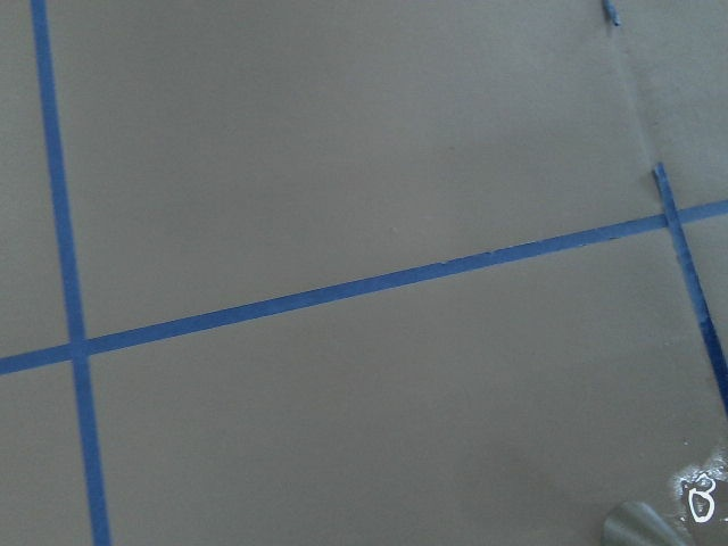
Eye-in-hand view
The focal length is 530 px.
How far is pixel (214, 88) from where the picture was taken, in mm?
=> 360 mm
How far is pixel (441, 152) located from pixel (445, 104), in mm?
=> 36 mm
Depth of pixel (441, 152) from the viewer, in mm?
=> 365 mm
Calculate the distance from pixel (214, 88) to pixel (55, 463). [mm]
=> 257 mm
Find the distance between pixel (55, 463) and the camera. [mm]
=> 314 mm
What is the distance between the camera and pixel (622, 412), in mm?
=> 345 mm
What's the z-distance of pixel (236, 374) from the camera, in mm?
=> 331 mm
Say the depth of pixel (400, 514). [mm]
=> 325 mm
